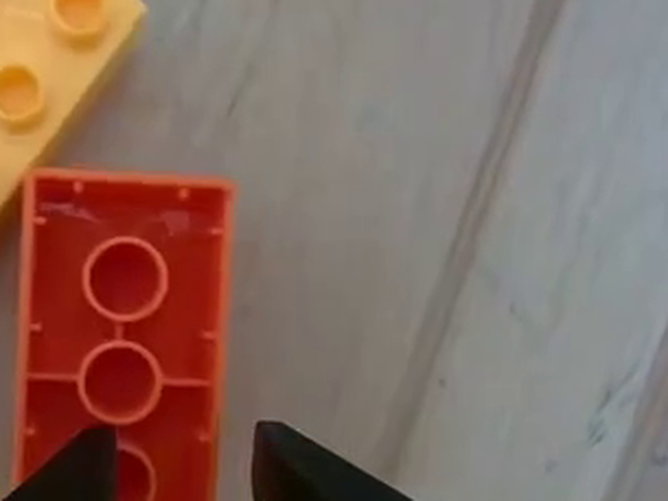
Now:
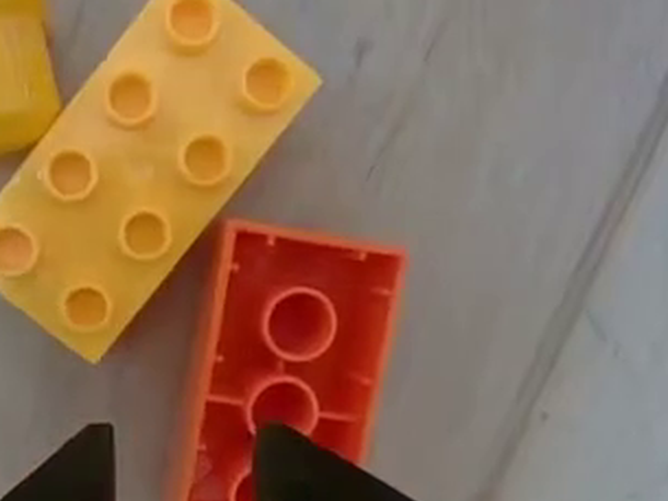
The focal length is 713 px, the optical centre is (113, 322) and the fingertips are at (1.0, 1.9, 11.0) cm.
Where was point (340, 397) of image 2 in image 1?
[189, 360]
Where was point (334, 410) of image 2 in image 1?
[180, 375]
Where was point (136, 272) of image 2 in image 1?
out of view
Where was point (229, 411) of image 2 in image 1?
[57, 386]
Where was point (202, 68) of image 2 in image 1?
out of view
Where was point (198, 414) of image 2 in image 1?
[20, 393]
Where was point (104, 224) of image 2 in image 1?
out of view
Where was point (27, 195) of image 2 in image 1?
out of view
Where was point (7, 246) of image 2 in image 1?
out of view
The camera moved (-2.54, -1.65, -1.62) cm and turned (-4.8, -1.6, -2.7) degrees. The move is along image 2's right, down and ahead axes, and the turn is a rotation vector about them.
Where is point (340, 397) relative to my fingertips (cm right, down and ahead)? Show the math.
In image 1: (189, 360)
Lens distortion: small
Without the rotation = (189, 360) rotated by (4.8, 1.6, 2.7) degrees = (209, 304)
Shift in x = 209 - 340 = -131 px
Pixels from centre = 209 - 113 = 96 px
Depth = (focal length × move right - pixels from centre × move ahead) / shift = (713 × (-2.54) - 96 × (-1.62)) / (-131) = (-1811.02 - (-155.52)) / (-131) = -1655.5 / (-131) = 12.6 cm
Right of the camera = (x - centre x) × depth / focal length = (340 - 113) × 12.6 / 713 = 4.0 cm
Down from the camera = (y - centre y) × depth / focal length = (397 - 322) × 12.6 / 713 = 1.3 cm
Offset = (right, down, depth) - fingertips = (4.0, 1.3, 12.6) - (1.0, 1.9, 11.0) = (3.0, -0.6, 1.6) cm
Between the fingers? no
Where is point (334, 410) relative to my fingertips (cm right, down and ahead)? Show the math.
In image 1: (180, 375)
Lens distortion: small
Without the rotation = (180, 375) rotated by (4.8, 1.6, 2.7) degrees = (199, 319)
Shift in x = 199 - 334 = -135 px
Pixels from centre = 199 - 113 = 86 px
Depth = (focal length × move right - pixels from centre × move ahead) / shift = (713 × (-2.54) - 86 × (-1.62)) / (-135) = (-1811.02 - (-139.32)) / (-135) = -1671.7 / (-135) = 12.4 cm
Right of the camera = (x - centre x) × depth / focal length = (334 - 113) × 12.4 / 713 = 3.8 cm
Down from the camera = (y - centre y) × depth / focal length = (410 - 322) × 12.4 / 713 = 1.5 cm
Offset = (right, down, depth) - fingertips = (3.8, 1.5, 12.4) - (1.0, 1.9, 11.0) = (2.8, -0.4, 1.4) cm
Between the fingers? maybe
